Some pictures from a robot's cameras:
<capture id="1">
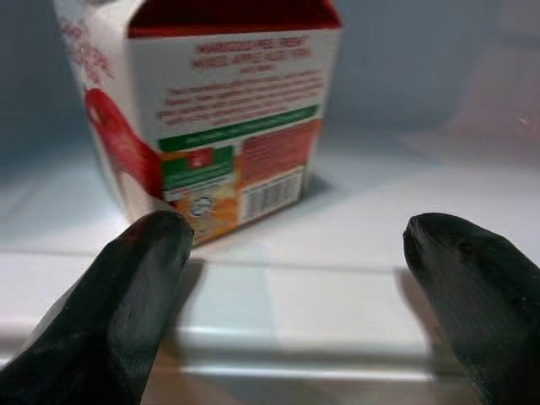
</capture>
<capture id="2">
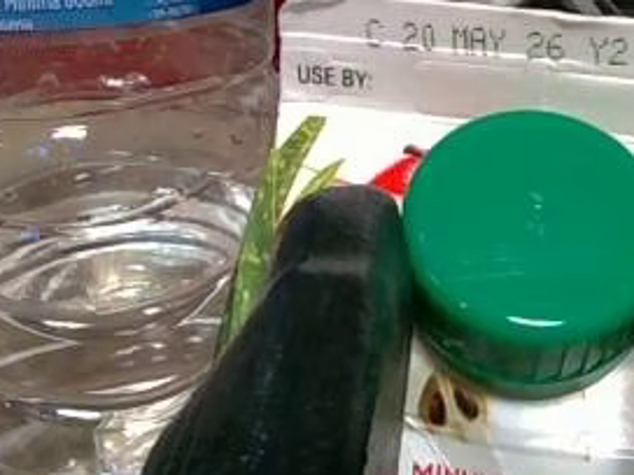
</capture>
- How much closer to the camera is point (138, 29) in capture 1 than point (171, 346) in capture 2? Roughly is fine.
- 70mm
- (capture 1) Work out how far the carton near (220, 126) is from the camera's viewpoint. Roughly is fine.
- approx. 103mm
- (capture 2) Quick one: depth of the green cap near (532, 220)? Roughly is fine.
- approx. 97mm
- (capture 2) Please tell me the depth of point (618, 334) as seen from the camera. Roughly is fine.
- approx. 92mm
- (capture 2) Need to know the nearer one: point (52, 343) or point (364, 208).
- point (364, 208)
